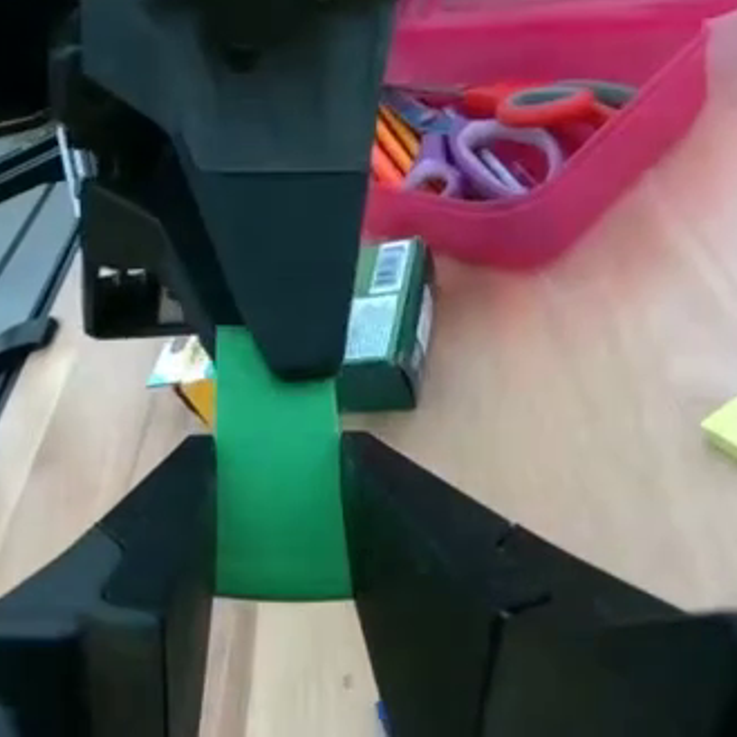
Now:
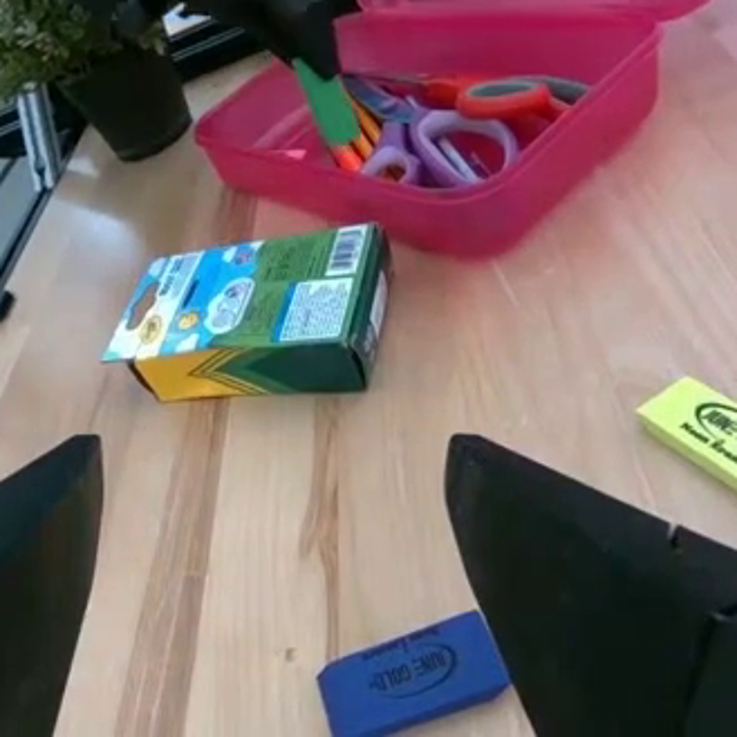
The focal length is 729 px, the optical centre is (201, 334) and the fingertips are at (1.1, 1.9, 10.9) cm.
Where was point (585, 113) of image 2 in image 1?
[630, 119]
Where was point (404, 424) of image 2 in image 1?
[458, 442]
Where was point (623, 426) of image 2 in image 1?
[688, 441]
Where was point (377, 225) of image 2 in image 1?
[420, 239]
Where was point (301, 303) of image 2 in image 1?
[346, 322]
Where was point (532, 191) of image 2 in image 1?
[577, 200]
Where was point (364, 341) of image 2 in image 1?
[411, 359]
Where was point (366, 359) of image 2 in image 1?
[414, 376]
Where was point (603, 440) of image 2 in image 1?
[666, 455]
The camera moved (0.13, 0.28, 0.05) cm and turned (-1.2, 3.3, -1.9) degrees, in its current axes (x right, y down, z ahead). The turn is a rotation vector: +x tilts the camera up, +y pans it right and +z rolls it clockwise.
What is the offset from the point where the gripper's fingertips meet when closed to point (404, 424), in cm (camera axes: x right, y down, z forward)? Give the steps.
Same point in image 1: (458, 442)
Lens distortion: small
With the camera's turn undone = (458, 442) rotated by (1.2, -3.3, 1.9) degrees = (408, 432)
Shift in y = 432 − 424 = 8 px, too small to triangulate
Estimated depth ≈ 26.0 cm
Right of the camera = (x − centre x) × depth / focal length = (404 − 201) × 26.0 / 729 = 7.2 cm
Down from the camera = (y − centre y) × depth / focal length = (424 − 334) × 26.0 / 729 = 3.2 cm
Offset = (right, down, depth) − fingertips = (7.2, 3.2, 26.0) − (1.1, 1.9, 10.9) = (6.1, 1.3, 15.1) cm
Between the fingers? no
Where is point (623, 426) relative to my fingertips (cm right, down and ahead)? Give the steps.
Same point in image 1: (688, 441)
Lens distortion: small, but the shift is too small to rely on once the turn is undone
Estimated depth ≈ 22.2 cm
Right of the camera = (x − centre x) × depth / focal length = (623 − 201) × 22.2 / 729 = 12.9 cm
Down from the camera = (y − centre y) × depth / focal length = (426 − 334) × 22.2 / 729 = 2.8 cm
Offset = (right, down, depth) − fingertips = (12.9, 2.8, 22.2) − (1.1, 1.9, 10.9) = (11.8, 0.9, 11.3) cm
Between the fingers? no
